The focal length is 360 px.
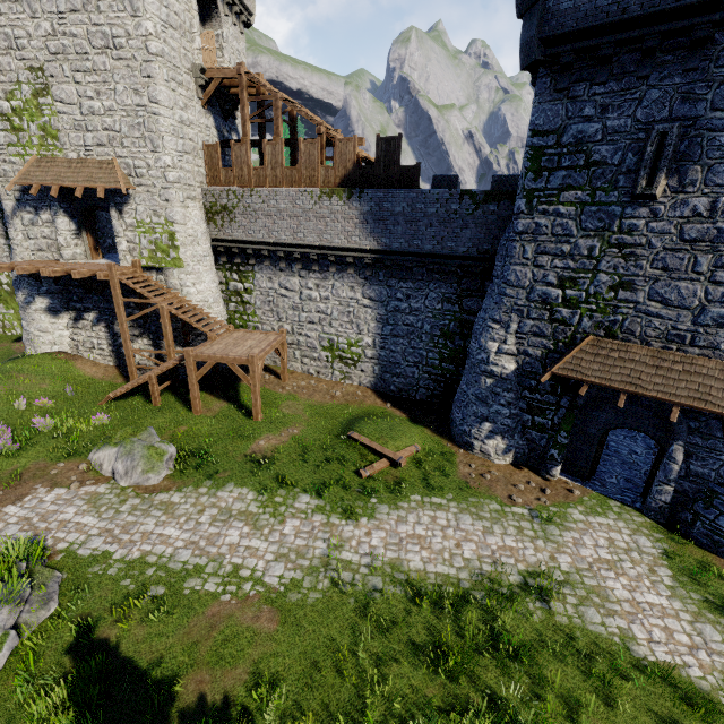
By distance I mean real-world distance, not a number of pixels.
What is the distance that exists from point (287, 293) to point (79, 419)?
37.6 ft

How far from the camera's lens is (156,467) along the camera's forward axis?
1316cm

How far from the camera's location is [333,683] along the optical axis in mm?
7668

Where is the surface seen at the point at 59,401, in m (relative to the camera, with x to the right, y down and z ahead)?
(-14.86, 1.92, 17.78)

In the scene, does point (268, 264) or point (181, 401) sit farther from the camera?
point (268, 264)

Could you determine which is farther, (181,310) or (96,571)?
(181,310)

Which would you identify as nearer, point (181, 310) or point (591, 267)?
point (591, 267)

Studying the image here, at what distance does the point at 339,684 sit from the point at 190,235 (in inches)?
755

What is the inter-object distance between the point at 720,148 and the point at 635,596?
12.1 metres

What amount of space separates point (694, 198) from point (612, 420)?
23.8 ft

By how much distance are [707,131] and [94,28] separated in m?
22.9

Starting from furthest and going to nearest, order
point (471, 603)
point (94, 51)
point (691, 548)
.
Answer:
point (94, 51) → point (691, 548) → point (471, 603)

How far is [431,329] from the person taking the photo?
17703 millimetres

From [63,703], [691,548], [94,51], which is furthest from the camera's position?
[94,51]

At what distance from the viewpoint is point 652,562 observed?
425 inches

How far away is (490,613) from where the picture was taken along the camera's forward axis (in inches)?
362

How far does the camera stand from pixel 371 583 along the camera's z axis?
32.3 feet

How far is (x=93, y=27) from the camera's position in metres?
15.5

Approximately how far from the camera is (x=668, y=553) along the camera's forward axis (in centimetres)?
1112

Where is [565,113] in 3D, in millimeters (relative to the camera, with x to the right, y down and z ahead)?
(6280, -7679, 11195)

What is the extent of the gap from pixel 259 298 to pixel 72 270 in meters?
8.67

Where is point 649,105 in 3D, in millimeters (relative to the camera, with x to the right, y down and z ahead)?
(7978, -7100, 10031)

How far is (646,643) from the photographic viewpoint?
28.5ft
